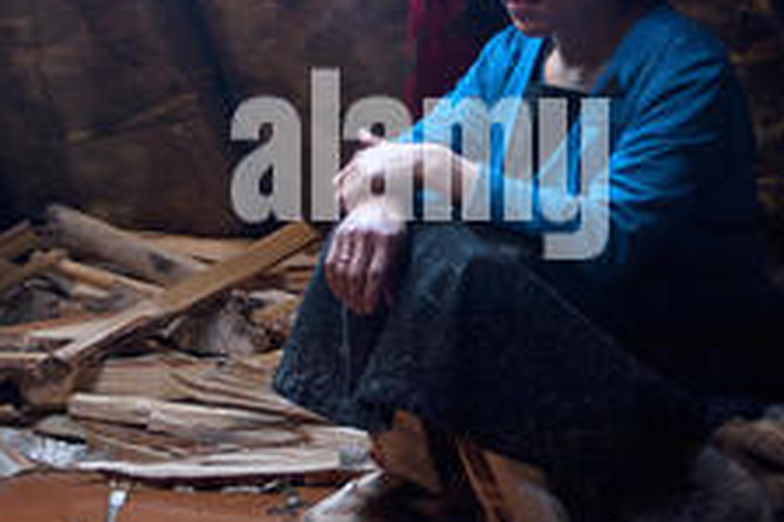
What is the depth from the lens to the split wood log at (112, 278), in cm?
387.1
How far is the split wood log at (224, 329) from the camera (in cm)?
349.4
